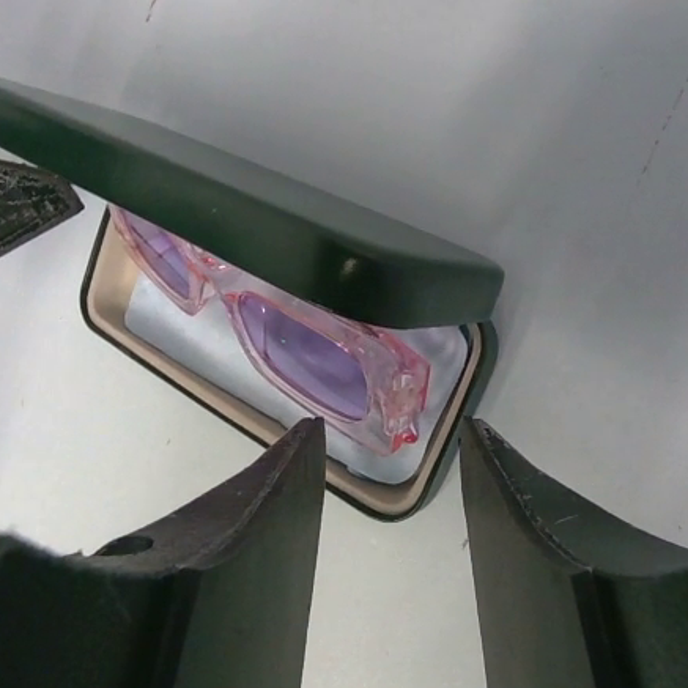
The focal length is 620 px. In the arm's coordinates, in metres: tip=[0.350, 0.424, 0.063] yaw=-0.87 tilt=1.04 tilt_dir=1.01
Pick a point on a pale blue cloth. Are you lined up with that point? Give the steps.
Pale blue cloth: at (438, 356)
Spot straight below the gripper: (441, 429)
Gap right in the image ≈ 0.000 m
Gap up in the image ≈ 0.021 m
Image right, in the arm's axes = (cos(yaw), sin(yaw)) = (cos(-0.87), sin(-0.87)) = (0.645, -0.764)
Image up, in the arm's axes = (-sin(yaw), cos(yaw)) = (0.764, 0.645)
Move = gap right × image right + gap up × image up = 0.000 × (0.645, -0.764) + 0.021 × (0.764, 0.645) = (0.016, 0.014) m
Target = tip + move = (0.350, 0.424) + (0.016, 0.014) = (0.366, 0.438) m
Length of the move = √(0.016² + 0.014²) = 0.021 m
Lined up (within 0.02 m)? 0.021 ≥ 0.02, so no
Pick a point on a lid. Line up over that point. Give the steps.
Lid: at (200, 202)
Spot straight below the gripper: (441, 429)
Gap right in the image ≈ -0.017 m
Gap up in the image ≈ 0.047 m
Image right, in the arm's axes = (cos(yaw), sin(yaw)) = (cos(-0.87), sin(-0.87)) = (0.645, -0.764)
Image up, in the arm's axes = (-sin(yaw), cos(yaw)) = (0.764, 0.645)
Move = gap right × image right + gap up × image up = -0.017 × (0.645, -0.764) + 0.047 × (0.764, 0.645) = (0.025, 0.043) m
Target = tip + move = (0.350, 0.424) + (0.025, 0.043) = (0.375, 0.467) m
Length of the move = √(0.025² + 0.043²) = 0.050 m
Already lined up (within 0.02 m)? 0.050 ≥ 0.02, so no
